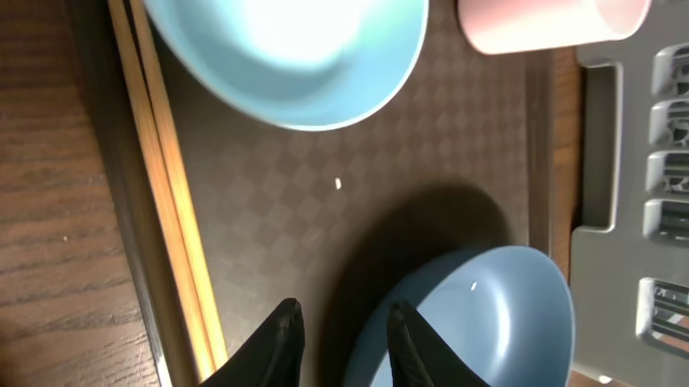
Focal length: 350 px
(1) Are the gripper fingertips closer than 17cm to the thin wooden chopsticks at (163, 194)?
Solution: Yes.
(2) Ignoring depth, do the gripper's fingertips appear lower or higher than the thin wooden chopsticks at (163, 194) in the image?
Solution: Lower.
